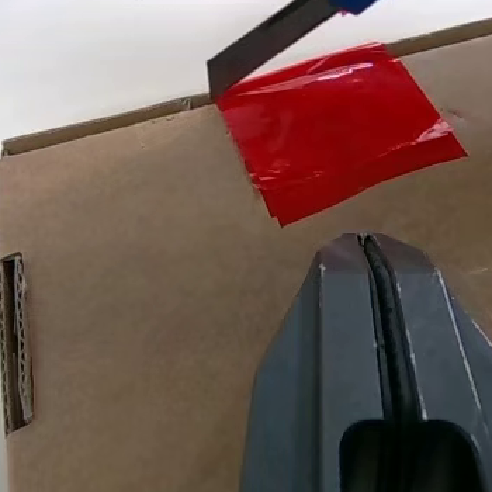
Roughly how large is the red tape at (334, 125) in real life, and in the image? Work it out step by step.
True span ≈ 4.9 cm
Edges: (245, 160), (423, 92)
Apparent span = sqrt((423 - 245)^2 + (160 - 92)^2) = 191 px
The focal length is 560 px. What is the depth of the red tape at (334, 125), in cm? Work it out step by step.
Distance from the camera = focal length * true span / apparent span = 560 * 4.9 / 191 = 14.4 cm
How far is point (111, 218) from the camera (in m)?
0.12
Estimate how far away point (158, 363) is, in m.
0.10
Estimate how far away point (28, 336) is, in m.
0.10
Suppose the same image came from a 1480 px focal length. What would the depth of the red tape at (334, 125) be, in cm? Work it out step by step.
Distance from the camera = focal length * true span / apparent span = 1480 * 4.9 / 191 = 38.0 cm
